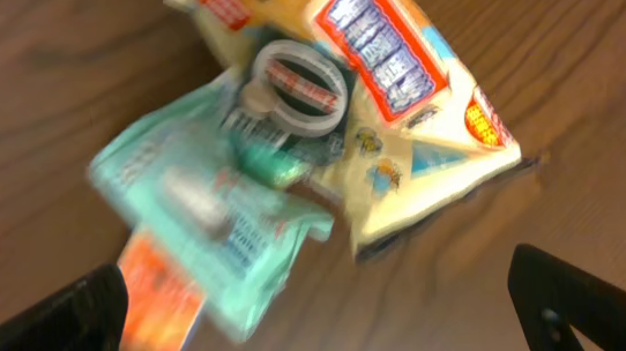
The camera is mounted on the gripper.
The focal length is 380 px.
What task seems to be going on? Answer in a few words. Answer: Picking up small packets
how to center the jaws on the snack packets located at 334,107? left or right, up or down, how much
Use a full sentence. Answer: For a straight-on approach to the snack packets located at 334,107, shift the end effector 1.4 centimeters right and 0.6 centimeters up.
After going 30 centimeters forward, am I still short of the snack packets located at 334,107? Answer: No
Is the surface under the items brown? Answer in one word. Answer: Yes
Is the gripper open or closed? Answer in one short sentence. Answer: The gripper is open.
